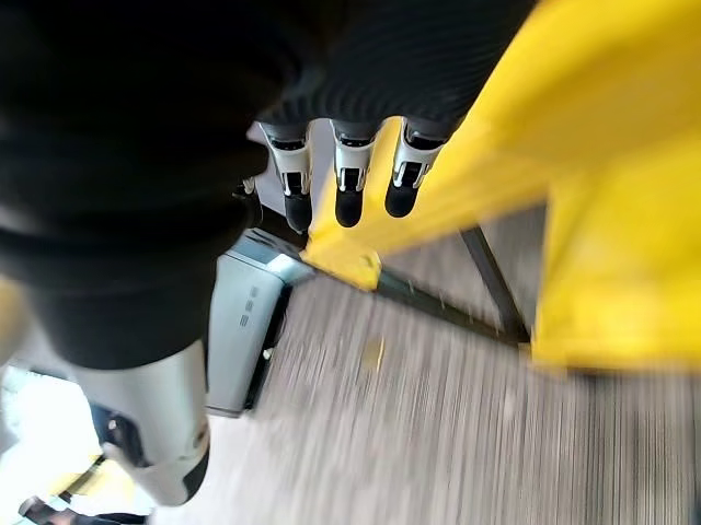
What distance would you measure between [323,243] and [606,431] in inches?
30.16

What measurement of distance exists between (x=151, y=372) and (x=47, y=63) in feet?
0.165

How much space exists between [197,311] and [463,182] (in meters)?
0.167

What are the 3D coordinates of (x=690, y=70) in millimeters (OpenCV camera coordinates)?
(126, -74, 119)

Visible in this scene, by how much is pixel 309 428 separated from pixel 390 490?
514mm

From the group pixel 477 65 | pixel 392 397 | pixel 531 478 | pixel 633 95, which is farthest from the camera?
pixel 392 397

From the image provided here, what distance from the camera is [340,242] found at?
0.293m

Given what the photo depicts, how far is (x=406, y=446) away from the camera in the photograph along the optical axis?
106.7 centimetres

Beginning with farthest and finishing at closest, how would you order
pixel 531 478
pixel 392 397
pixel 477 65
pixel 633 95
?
pixel 392 397 > pixel 531 478 > pixel 633 95 > pixel 477 65

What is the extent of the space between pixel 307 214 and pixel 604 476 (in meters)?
0.851

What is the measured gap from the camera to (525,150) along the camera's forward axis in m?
0.162

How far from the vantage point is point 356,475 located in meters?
1.180

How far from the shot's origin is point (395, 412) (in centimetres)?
115.3

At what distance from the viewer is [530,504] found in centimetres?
75.6

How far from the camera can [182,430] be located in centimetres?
7.5

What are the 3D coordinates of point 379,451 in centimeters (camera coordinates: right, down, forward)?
(15.0, 56.7, 114.2)

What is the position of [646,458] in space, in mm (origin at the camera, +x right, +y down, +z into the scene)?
(581, 334, 636)

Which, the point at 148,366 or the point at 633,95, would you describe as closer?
the point at 148,366

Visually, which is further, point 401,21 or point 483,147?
point 483,147

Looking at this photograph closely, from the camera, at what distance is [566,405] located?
2.547ft

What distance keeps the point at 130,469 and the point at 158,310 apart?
0.139 ft

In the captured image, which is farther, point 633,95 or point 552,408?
point 552,408

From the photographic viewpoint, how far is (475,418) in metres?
0.931
